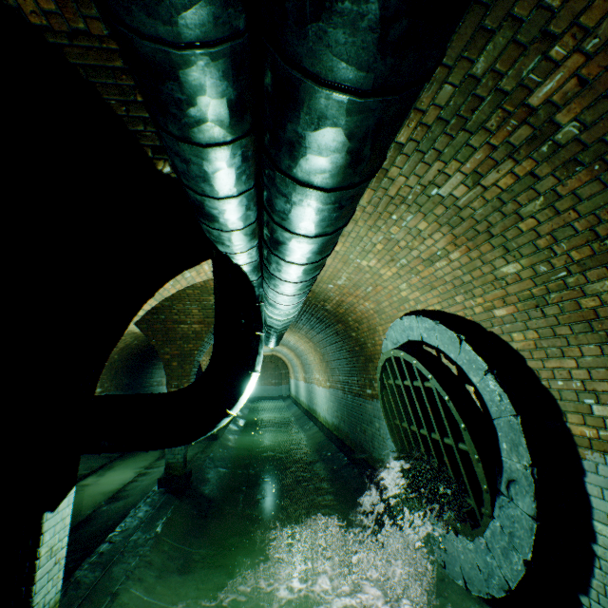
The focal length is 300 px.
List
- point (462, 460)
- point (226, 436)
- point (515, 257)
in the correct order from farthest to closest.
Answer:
point (226, 436)
point (462, 460)
point (515, 257)

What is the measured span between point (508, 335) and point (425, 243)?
128 centimetres

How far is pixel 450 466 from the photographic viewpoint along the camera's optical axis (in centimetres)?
384

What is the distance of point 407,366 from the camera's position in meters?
4.36

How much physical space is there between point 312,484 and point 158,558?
4.31m

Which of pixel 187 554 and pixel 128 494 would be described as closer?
pixel 187 554

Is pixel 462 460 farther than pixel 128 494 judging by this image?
No

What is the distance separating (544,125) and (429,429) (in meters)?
3.69

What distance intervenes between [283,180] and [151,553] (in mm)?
5776

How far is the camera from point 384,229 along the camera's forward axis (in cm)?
355

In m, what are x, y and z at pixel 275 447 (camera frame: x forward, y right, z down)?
(12.50, -1.15, 5.92)

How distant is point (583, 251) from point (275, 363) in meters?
31.7

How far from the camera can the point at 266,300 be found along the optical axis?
13.6ft

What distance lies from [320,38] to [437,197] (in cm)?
228

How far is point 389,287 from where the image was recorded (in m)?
4.68

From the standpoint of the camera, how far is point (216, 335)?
3723 mm

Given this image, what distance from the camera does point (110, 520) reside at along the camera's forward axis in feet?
20.2

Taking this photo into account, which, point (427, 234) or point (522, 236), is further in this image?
point (427, 234)

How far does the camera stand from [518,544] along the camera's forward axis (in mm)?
2848

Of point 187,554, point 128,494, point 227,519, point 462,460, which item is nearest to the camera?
point 462,460

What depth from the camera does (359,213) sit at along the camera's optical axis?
3.44 metres

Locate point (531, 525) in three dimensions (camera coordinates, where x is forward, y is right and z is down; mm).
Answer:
(2707, 2026, 1975)

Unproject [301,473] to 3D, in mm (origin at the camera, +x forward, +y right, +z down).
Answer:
(9289, -73, 5182)
